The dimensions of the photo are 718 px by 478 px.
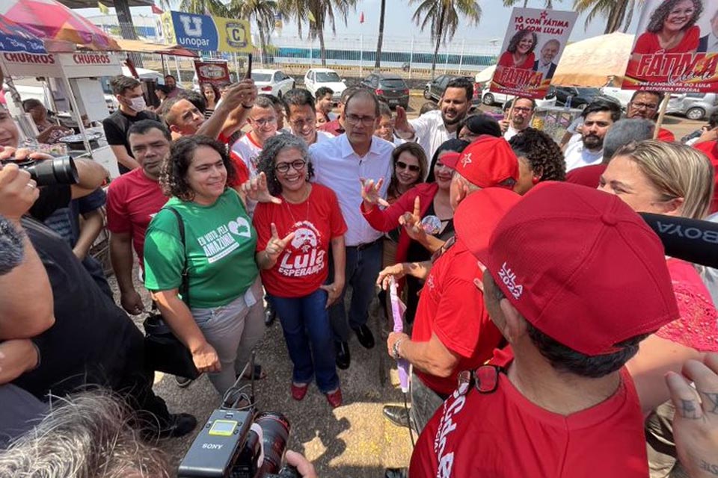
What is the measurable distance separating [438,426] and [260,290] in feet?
4.91

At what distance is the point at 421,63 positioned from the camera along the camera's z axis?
26344mm

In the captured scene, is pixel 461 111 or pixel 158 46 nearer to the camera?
pixel 461 111

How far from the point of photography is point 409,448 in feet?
7.52

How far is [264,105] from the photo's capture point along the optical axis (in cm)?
339

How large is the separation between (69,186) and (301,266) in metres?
1.36

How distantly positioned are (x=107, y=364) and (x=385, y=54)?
93.9 ft

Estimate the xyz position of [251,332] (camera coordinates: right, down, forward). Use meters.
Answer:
(-0.72, 0.63, 2.29)

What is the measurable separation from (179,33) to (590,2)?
1148 inches

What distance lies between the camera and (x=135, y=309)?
2424 millimetres

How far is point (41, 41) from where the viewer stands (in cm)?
474

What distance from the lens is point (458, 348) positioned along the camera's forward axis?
4.14 feet

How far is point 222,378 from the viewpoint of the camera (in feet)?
7.26

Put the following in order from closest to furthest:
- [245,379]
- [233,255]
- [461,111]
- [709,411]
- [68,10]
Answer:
1. [709,411]
2. [233,255]
3. [245,379]
4. [461,111]
5. [68,10]

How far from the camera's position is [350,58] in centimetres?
2638

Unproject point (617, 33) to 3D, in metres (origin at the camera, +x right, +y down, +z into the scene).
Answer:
(6.89, -5.50, 9.10)

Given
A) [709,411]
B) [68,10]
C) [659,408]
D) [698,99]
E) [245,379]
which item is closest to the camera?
[709,411]

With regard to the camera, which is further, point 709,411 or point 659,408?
point 659,408

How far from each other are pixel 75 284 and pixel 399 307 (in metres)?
1.62

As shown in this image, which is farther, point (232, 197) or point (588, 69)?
point (588, 69)

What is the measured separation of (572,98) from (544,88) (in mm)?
14080

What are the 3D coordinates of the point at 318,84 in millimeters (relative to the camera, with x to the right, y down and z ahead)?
(-2003, -7732, 17078)

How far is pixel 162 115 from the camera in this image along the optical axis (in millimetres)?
3947
